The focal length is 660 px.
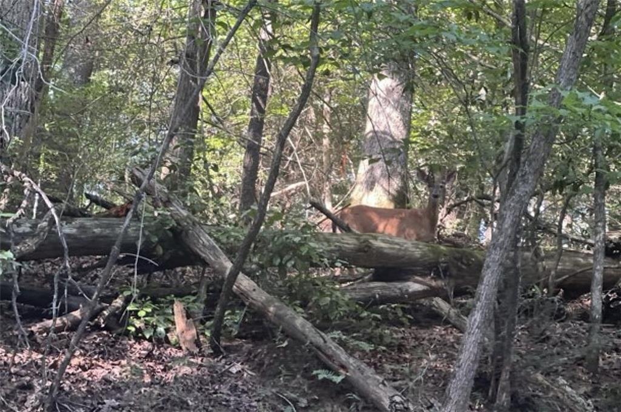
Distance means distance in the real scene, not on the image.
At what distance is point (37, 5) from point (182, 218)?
298 centimetres

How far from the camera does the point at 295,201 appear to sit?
11633mm

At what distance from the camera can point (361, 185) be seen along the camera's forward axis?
1120 centimetres

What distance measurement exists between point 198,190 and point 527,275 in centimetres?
402

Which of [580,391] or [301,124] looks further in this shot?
[301,124]

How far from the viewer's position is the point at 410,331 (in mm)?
7703

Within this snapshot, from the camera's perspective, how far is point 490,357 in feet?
19.3

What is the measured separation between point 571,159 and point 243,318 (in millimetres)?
3663

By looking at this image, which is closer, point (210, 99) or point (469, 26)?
point (469, 26)

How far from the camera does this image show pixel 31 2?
6.70 metres

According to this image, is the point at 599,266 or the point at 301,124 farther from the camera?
the point at 301,124

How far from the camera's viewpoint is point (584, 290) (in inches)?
331

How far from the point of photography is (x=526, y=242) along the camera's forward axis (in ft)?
21.4

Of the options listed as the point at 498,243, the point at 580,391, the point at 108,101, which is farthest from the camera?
the point at 108,101

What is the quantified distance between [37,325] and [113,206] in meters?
1.73

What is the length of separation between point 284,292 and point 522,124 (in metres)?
3.16

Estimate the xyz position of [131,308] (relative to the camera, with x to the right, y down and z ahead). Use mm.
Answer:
(-1731, 991, 6414)

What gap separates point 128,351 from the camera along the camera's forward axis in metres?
6.17

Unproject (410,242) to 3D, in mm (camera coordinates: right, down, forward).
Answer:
(1221, 446, 8047)

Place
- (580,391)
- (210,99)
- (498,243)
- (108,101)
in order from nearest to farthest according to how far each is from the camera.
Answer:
(498,243) → (580,391) → (108,101) → (210,99)

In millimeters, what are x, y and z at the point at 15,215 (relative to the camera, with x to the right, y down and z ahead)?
(-1876, 64, 4207)

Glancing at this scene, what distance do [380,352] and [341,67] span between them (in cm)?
293

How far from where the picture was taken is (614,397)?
596 cm
